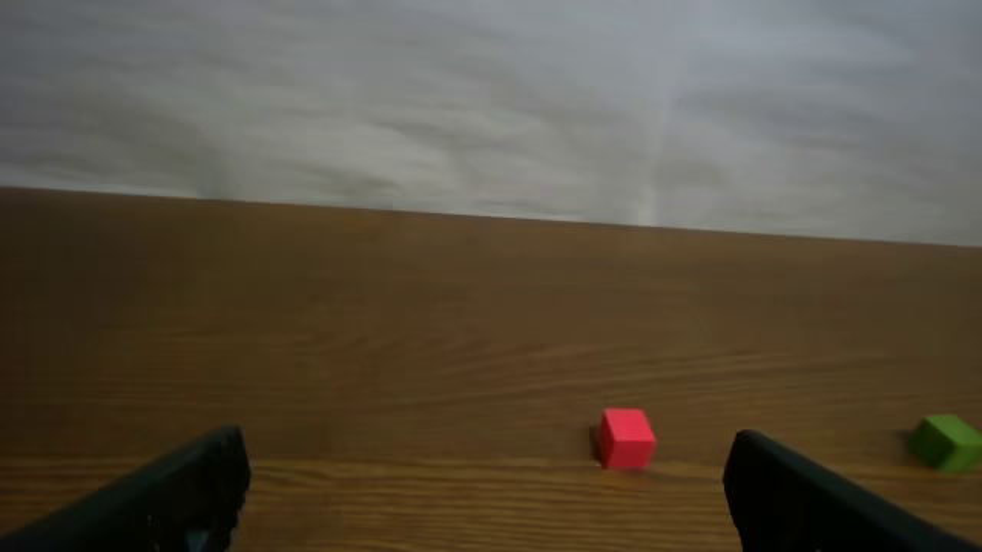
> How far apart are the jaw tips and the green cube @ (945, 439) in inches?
~15.7 inches
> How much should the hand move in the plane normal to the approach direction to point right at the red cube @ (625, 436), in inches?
right by 3.3 inches; down by 5.9 inches
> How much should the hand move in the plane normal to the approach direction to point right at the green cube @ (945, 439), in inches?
right by 12.1 inches; down by 6.7 inches
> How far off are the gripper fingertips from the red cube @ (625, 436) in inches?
~9.3 inches
